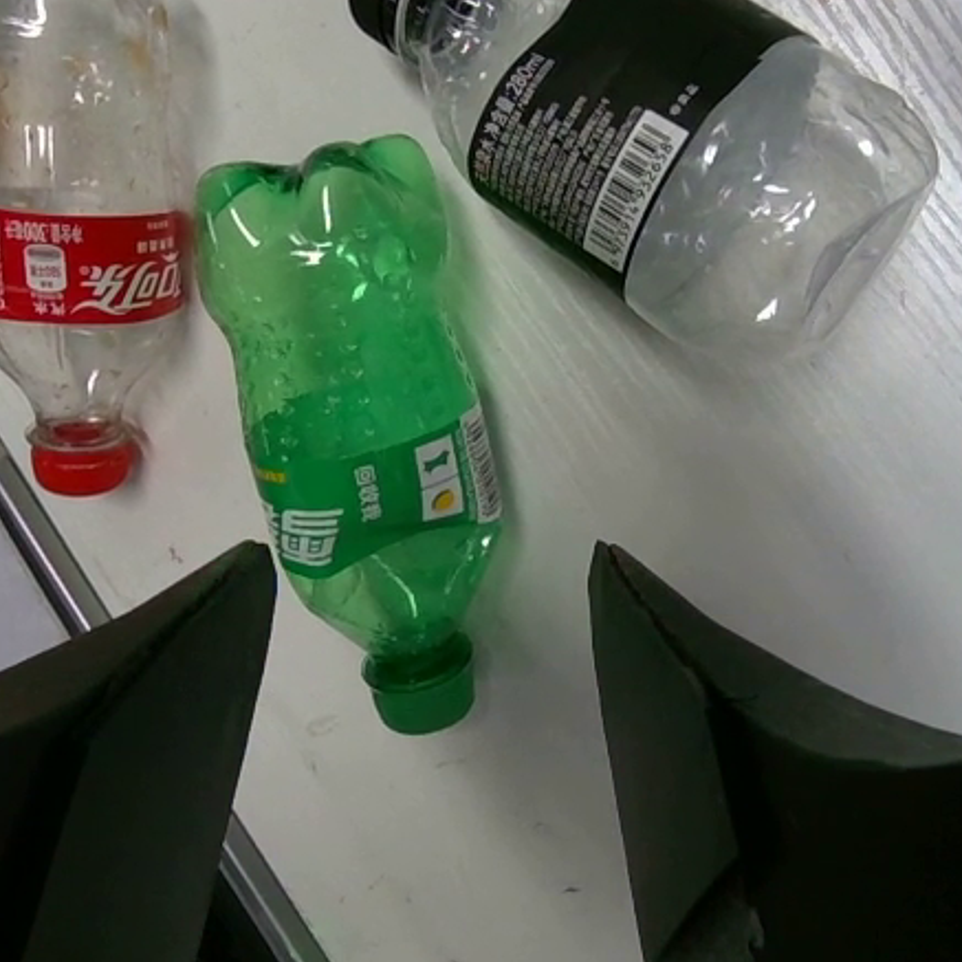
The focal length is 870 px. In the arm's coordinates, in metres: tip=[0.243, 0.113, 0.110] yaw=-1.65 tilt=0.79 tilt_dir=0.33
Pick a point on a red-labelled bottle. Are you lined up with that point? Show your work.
Red-labelled bottle: pixel (53, 36)
Spot straight below the gripper: (577, 473)
Error right in the image ≈ -0.130 m
Error up in the image ≈ 0.113 m
Image right, in the arm's axes = (cos(yaw), sin(yaw)) = (cos(-1.65), sin(-1.65)) = (-0.079, -0.997)
Image up, in the arm's axes = (-sin(yaw), cos(yaw)) = (0.997, -0.079)
Move = error right · image right + error up · image up = -0.130 · (-0.079, -0.997) + 0.113 · (0.997, -0.079) = (0.123, 0.121) m
New position = tip + move = (0.243, 0.113) + (0.123, 0.121) = (0.366, 0.234) m
Distance to move = √(0.123² + 0.121²) = 0.173 m
Lined up (within 0.02 m)? 0.173 ≥ 0.02, so no
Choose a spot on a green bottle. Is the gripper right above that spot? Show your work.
Green bottle: pixel (322, 252)
Spot straight below the gripper: (577, 473)
Error right in the image ≈ -0.045 m
Error up in the image ≈ 0.057 m
Image right, in the arm's axes = (cos(yaw), sin(yaw)) = (cos(-1.65), sin(-1.65)) = (-0.079, -0.997)
Image up, in the arm's axes = (-sin(yaw), cos(yaw)) = (0.997, -0.079)
Move = error right · image right + error up · image up = -0.045 · (-0.079, -0.997) + 0.057 · (0.997, -0.079) = (0.060, 0.040) m
New position = tip + move = (0.243, 0.113) + (0.060, 0.040) = (0.303, 0.153) m
Distance to move = √(0.060² + 0.040²) = 0.072 m
Lined up (within 0.02 m)? 0.072 ≥ 0.02, so no
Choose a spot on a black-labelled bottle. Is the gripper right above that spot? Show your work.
Black-labelled bottle: pixel (650, 119)
Spot straight below the gripper: (577, 473)
Error right in the image ≈ 0.028 m
Error up in the image ≈ 0.078 m
Image right, in the arm's axes = (cos(yaw), sin(yaw)) = (cos(-1.65), sin(-1.65)) = (-0.079, -0.997)
Image up, in the arm's axes = (-sin(yaw), cos(yaw)) = (0.997, -0.079)
Move = error right · image right + error up · image up = 0.028 · (-0.079, -0.997) + 0.078 · (0.997, -0.079) = (0.076, -0.034) m
New position = tip + move = (0.243, 0.113) + (0.076, -0.034) = (0.319, 0.079) m
Distance to move = √(0.076² + (-0.034)²) = 0.083 m
Lined up (within 0.02 m)? 0.083 ≥ 0.02, so no
